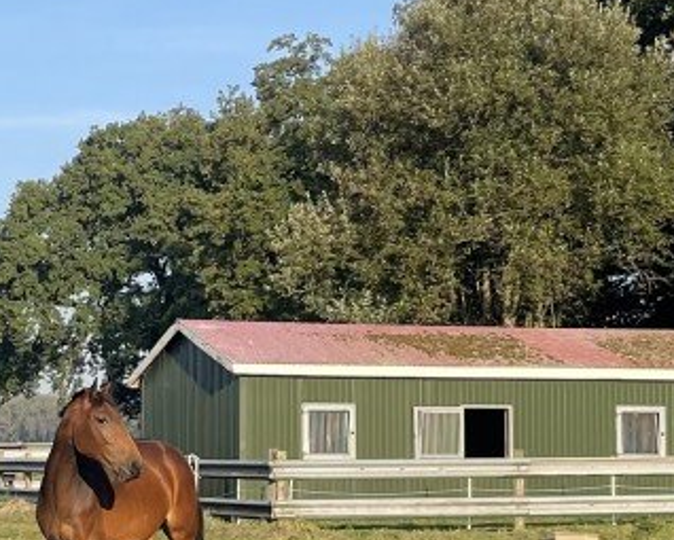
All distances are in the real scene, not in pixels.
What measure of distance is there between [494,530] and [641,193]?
1687 centimetres

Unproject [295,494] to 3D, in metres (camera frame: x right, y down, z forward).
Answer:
(-0.73, 3.95, 27.57)

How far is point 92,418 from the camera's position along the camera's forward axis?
1162cm

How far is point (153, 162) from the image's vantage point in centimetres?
7539

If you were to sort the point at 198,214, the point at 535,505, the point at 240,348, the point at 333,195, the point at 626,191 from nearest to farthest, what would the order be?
the point at 535,505, the point at 240,348, the point at 626,191, the point at 333,195, the point at 198,214

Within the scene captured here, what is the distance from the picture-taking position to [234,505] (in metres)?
24.7

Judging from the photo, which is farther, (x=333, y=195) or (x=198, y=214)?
(x=198, y=214)

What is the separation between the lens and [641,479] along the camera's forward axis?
2978cm

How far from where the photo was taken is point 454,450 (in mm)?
29710

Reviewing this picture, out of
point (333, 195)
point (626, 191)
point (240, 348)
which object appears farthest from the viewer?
point (333, 195)

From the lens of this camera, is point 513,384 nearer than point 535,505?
No

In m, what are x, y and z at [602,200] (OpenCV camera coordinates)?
(6.51, -1.71, 38.42)

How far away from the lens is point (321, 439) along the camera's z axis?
28789 millimetres

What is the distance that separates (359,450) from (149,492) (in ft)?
54.3

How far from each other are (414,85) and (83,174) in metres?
38.6

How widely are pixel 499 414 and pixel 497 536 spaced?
10089 mm

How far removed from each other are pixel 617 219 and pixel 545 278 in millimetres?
2309

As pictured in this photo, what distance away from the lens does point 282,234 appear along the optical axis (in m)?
41.2

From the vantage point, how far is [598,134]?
39.2 m

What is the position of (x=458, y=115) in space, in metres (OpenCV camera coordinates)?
(3.07, -3.89, 39.65)

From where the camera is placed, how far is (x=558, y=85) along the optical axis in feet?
133

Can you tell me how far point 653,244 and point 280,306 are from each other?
14.7m
